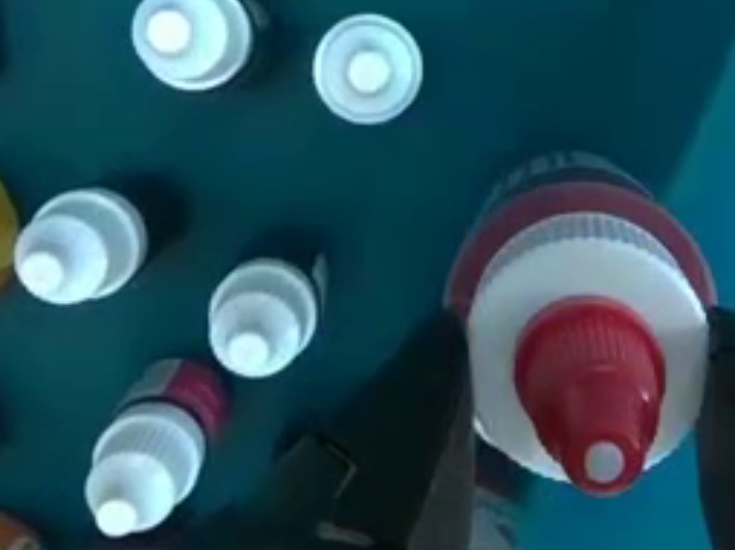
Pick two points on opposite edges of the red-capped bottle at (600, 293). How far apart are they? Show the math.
True span ≈ 3.7 cm
Endpoints: (511, 456), (653, 197)
Span in the image = √((653 − 511)² + (456 − 197)²) = 295 px
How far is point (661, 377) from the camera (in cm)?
10.2
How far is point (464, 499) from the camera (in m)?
0.085
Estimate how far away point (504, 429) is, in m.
0.107
